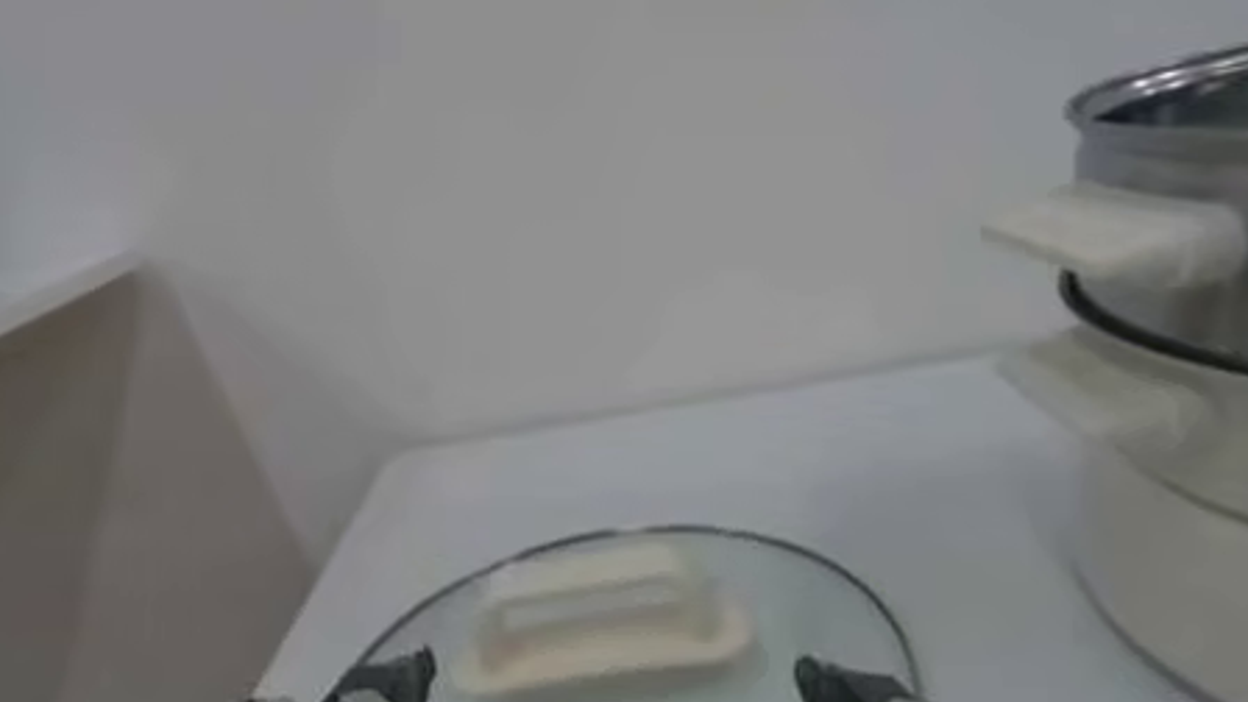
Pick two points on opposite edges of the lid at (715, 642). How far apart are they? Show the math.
Real size ~ 27.6 cm
Endpoints: (386, 637), (907, 645)
Apparent size = sqrt((907 - 386)**2 + (645 - 637)**2) = 521 px
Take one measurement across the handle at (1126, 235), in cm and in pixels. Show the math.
Real size ~ 8.2 cm
Endpoints: (1000, 215), (1245, 255)
Apparent size = sqrt((1245 - 1000)**2 + (255 - 215)**2) = 248 px
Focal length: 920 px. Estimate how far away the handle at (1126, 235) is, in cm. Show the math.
Depth = focal length * real size / apparent size = 920 * 8.2 / 248 = 30.4 cm
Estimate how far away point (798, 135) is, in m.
0.659
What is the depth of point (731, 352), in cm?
72.6
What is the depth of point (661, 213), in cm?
68.9
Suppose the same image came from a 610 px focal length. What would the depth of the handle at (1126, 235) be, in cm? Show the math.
Depth = focal length * real size / apparent size = 610 * 8.2 / 248 = 20.2 cm
